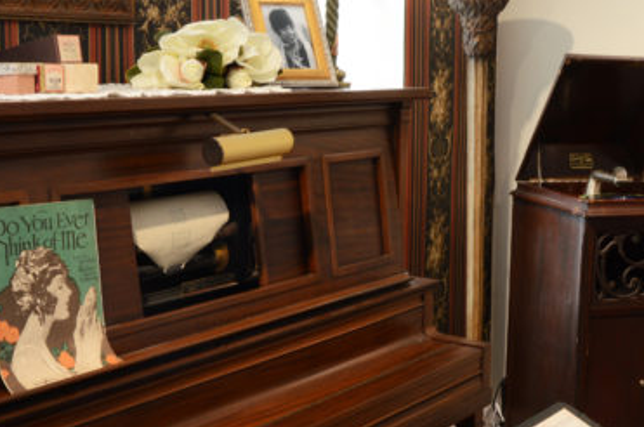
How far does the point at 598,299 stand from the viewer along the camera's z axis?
10.9 ft

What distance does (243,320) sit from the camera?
2.04 m

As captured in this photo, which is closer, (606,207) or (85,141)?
(85,141)

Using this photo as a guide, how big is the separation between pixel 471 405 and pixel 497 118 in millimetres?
2078

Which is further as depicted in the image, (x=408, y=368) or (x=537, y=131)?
(x=537, y=131)

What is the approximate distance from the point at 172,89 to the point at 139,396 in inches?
23.9

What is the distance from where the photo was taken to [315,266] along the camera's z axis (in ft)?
7.37

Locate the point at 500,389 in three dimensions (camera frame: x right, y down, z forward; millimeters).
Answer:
(705, 695, 4111)

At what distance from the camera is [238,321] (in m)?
2.03

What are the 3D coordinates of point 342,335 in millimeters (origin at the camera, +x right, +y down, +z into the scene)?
(45, 263, 2262)

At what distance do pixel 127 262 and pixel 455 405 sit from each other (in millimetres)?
861

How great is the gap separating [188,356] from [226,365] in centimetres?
10

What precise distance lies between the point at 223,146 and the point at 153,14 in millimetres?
902

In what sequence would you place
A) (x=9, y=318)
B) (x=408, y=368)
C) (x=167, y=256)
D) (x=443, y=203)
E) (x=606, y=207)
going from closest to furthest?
(x=9, y=318)
(x=167, y=256)
(x=408, y=368)
(x=606, y=207)
(x=443, y=203)

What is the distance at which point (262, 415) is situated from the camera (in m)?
1.96

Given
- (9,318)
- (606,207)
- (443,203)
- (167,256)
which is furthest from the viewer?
(443,203)

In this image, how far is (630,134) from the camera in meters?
3.85

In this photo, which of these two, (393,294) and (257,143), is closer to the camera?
(257,143)

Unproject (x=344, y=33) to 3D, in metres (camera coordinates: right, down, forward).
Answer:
(0.08, -0.62, 3.70)

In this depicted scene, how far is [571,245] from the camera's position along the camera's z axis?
3.33m

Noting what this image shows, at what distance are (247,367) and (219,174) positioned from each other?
373mm

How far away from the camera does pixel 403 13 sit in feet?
12.0

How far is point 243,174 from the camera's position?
2.12 meters
